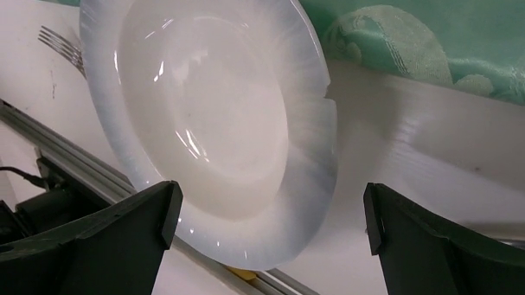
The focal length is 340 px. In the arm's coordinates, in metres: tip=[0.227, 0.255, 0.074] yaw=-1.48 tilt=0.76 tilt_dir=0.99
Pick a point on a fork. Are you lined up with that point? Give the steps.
Fork: at (53, 40)
Where the gripper would land if it went straight down: (297, 172)
Gap right in the picture ≈ -0.323 m
Gap up in the picture ≈ 0.035 m
Picture right, in the arm's axes = (cos(yaw), sin(yaw)) = (cos(-1.48), sin(-1.48)) = (0.091, -0.996)
Picture up, in the arm's axes = (-sin(yaw), cos(yaw)) = (0.996, 0.091)
Move = gap right · picture right + gap up · picture up = -0.323 · (0.091, -0.996) + 0.035 · (0.996, 0.091) = (0.005, 0.325) m
New position = tip + move = (0.227, 0.255) + (0.005, 0.325) = (0.232, 0.580) m
Length of the move = √(0.005² + 0.325²) = 0.325 m
Lined up (within 0.02 m)? 0.325 ≥ 0.02, so no
